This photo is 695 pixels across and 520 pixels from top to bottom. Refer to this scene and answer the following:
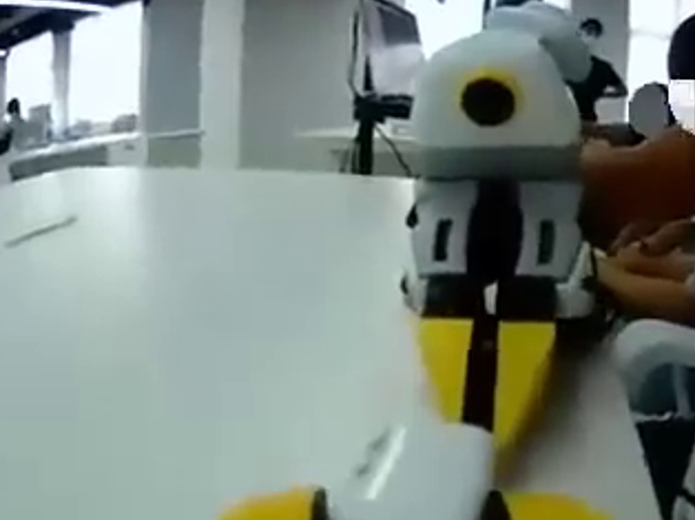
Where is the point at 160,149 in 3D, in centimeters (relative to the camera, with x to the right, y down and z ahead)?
(-168.1, -98.2, 384.0)

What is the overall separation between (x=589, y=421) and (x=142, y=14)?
247.97 inches

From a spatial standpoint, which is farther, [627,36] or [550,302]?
[627,36]

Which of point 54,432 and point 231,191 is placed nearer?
point 54,432

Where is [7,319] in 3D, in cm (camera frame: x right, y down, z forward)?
(-23.9, 3.8, 25.9)

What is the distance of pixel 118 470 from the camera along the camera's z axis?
14.7 centimetres

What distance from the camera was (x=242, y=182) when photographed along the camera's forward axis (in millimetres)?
771

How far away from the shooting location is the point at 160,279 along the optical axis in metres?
0.336

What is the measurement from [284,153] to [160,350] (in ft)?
17.771

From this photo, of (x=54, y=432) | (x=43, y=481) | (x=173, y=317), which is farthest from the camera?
(x=173, y=317)

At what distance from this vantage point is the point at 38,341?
0.770ft

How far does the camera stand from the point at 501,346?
0.158m

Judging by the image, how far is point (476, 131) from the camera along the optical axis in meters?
0.191

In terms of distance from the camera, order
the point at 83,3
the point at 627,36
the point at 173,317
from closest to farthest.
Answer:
the point at 173,317
the point at 627,36
the point at 83,3

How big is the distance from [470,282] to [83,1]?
6.825 m

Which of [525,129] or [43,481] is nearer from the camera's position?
[43,481]

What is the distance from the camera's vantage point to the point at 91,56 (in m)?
5.215

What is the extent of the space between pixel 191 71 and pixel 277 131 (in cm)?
148.9

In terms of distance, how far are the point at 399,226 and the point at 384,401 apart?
0.317 meters

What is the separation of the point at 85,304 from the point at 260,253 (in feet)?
0.524

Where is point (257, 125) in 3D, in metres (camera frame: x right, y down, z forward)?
(-1.121, -1.646, 5.482)

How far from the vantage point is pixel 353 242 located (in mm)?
434

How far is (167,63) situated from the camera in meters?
4.211
